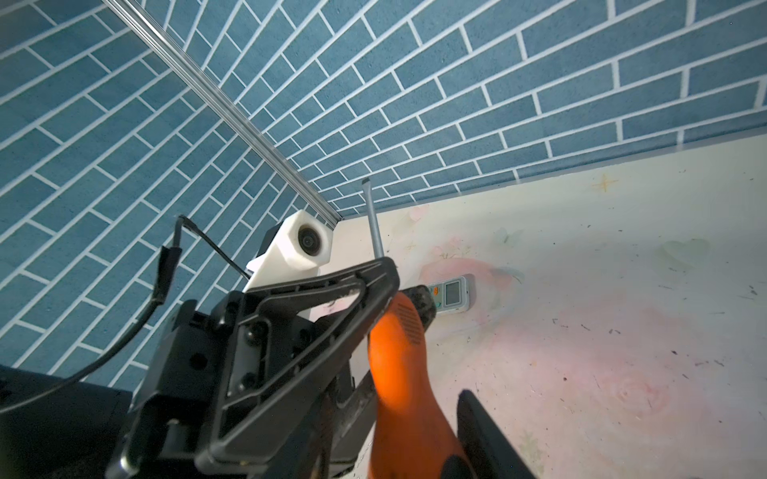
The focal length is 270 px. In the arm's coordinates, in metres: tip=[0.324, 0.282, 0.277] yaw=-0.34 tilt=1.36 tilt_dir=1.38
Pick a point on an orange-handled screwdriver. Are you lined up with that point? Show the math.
Orange-handled screwdriver: at (402, 352)
Going straight down, the gripper lands at: (387, 405)
Offset right in the image ≈ 0.015 m
Offset up in the image ≈ 0.008 m
Image right, in the arm's axes = (cos(yaw), sin(yaw)) = (cos(-0.34), sin(-0.34)) = (0.943, -0.333)
Image up, in the arm's axes = (-sin(yaw), cos(yaw)) = (0.333, 0.943)
Move = offset right × image right + offset up × image up = 0.015 × (0.943, -0.333) + 0.008 × (0.333, 0.943) = (0.017, 0.003) m
New position = tip + move = (0.324, 0.282) + (0.017, 0.003) = (0.341, 0.285) m
Distance to move = √(0.017² + 0.003²) = 0.017 m
Lined up (within 0.02 m)? 0.017 < 0.02, so yes
